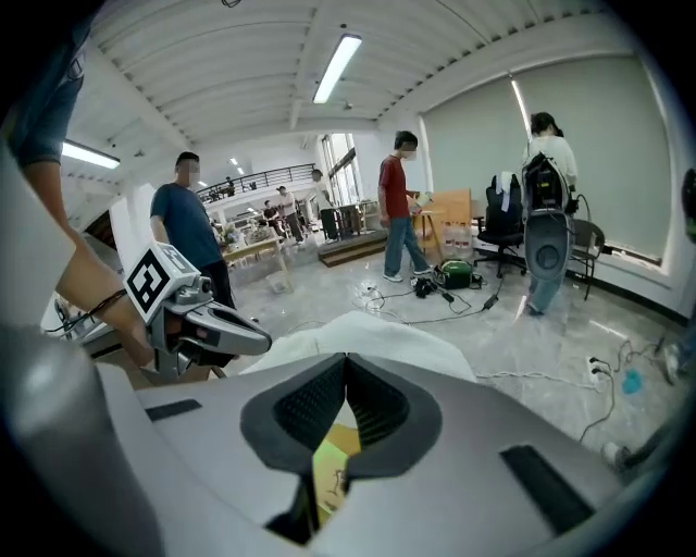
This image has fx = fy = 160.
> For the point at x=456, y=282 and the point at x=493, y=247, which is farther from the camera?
The point at x=493, y=247
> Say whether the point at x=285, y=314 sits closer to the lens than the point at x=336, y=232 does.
Yes
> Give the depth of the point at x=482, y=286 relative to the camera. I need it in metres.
Approx. 1.3m
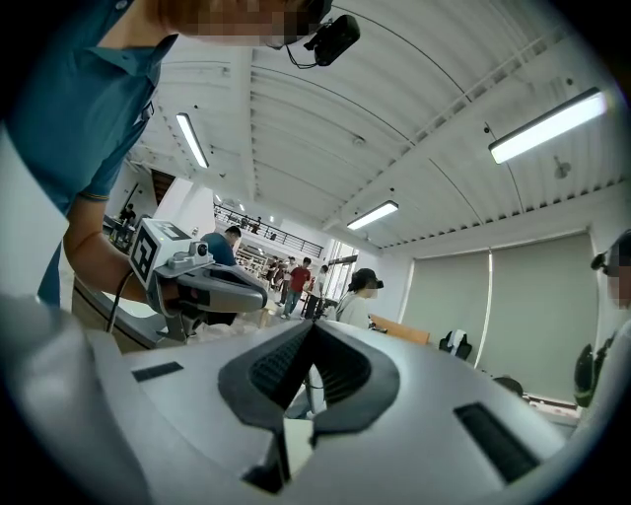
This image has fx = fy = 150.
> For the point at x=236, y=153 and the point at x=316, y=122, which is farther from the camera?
The point at x=236, y=153
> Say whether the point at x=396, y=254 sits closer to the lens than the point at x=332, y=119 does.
No
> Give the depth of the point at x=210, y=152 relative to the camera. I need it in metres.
Approx. 2.1m
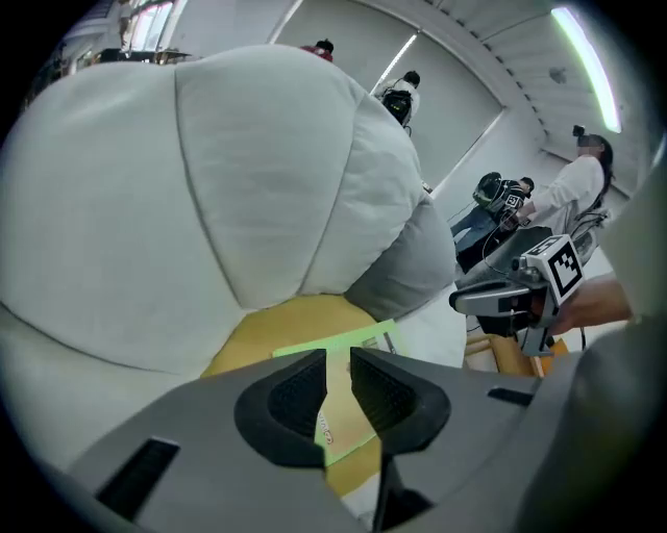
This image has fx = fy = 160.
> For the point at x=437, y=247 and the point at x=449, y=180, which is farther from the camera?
The point at x=449, y=180
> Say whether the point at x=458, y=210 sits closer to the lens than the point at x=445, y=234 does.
No
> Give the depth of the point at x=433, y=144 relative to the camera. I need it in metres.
Approx. 1.7m
